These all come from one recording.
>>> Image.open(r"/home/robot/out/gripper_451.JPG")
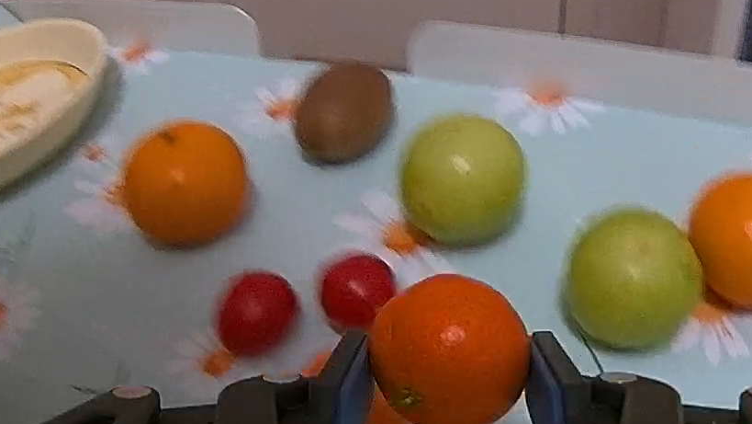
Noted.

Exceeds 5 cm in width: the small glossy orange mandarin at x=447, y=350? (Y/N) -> N
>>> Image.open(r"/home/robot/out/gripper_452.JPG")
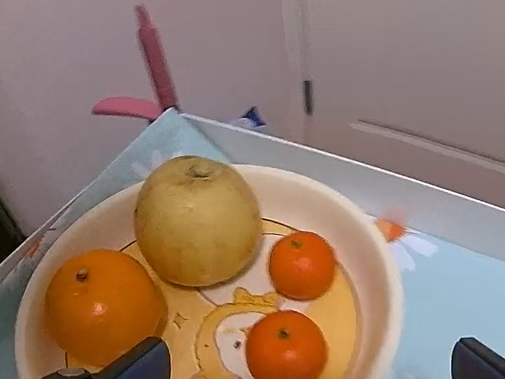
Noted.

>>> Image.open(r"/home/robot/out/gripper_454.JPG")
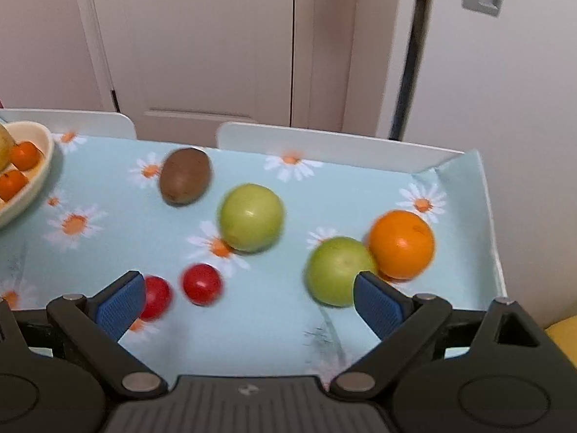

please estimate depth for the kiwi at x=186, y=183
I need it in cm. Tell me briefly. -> About 34.1 cm from the camera.
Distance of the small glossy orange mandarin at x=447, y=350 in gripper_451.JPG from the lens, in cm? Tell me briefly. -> That's 12.5 cm.
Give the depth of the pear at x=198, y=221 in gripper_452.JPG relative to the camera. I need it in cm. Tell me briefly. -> 24.3 cm.
